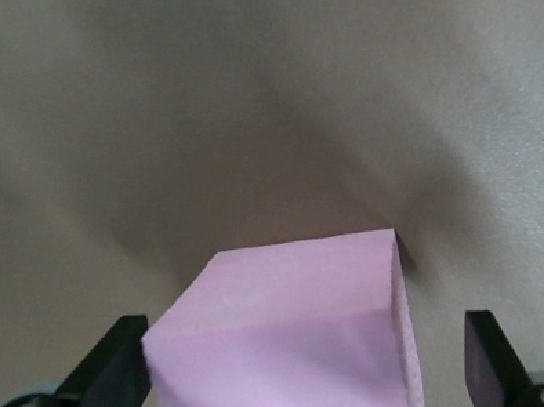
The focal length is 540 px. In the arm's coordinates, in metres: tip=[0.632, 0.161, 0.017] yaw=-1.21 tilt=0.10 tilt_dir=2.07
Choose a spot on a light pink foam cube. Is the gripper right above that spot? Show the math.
Light pink foam cube: at (293, 358)
Going straight down, the gripper lands at: (309, 319)
Gap right in the picture ≈ 0.002 m
Gap up in the picture ≈ 0.010 m, ignoring height (the point only appears below the landing spot because of the viewpoint)
Picture right, in the arm's axes = (cos(yaw), sin(yaw)) = (cos(-1.21), sin(-1.21)) = (0.353, -0.936)
Picture up, in the arm's axes = (-sin(yaw), cos(yaw)) = (0.936, 0.353)
Move = gap right × picture right + gap up × picture up = 0.002 × (0.353, -0.936) + 0.010 × (0.936, 0.353) = (0.010, 0.002) m
Goal = tip + move = (0.632, 0.161) + (0.010, 0.002) = (0.642, 0.163) m
Distance to move = √(0.010² + 0.002²) = 0.010 m
Lined up (within 0.02 m)? 0.010 < 0.02, so yes
